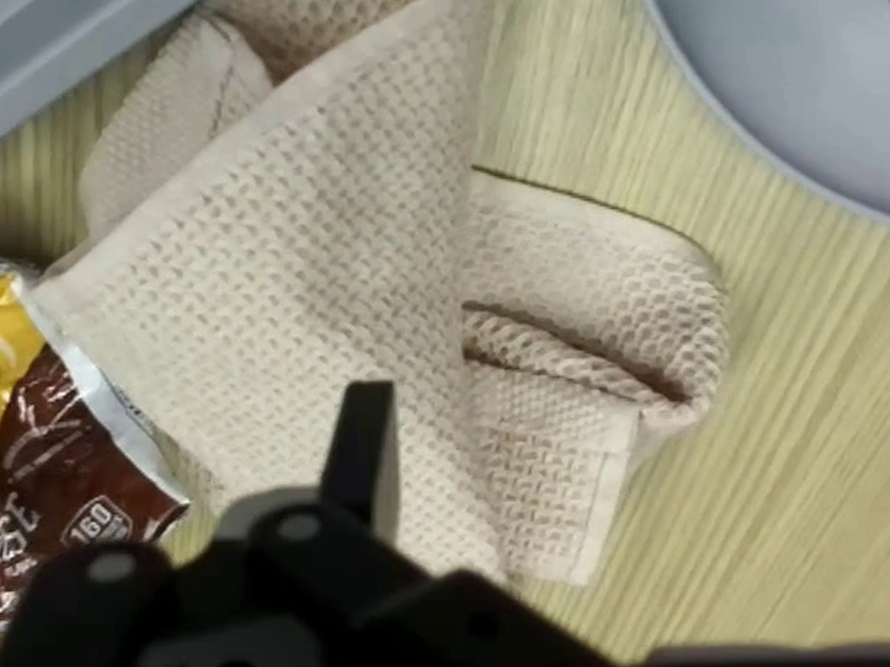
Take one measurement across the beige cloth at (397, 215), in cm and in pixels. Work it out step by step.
True span ~ 17.3 cm
Opposite edges: (193, 13), (642, 458)
Apparent span = sqrt((642 - 193)**2 + (458 - 13)**2) = 632 px
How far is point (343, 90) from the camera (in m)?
0.236
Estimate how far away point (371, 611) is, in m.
0.096
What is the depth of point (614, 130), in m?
0.293
